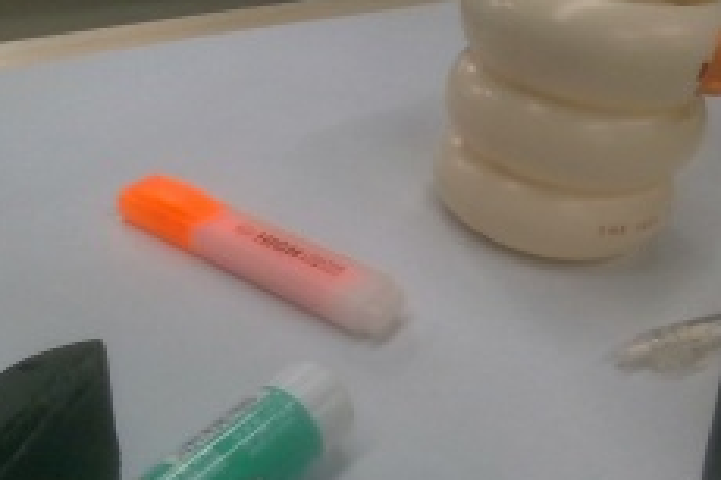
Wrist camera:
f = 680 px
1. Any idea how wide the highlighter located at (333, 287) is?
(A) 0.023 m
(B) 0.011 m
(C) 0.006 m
A
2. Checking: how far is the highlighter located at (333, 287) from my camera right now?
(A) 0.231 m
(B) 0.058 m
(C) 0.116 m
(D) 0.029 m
A
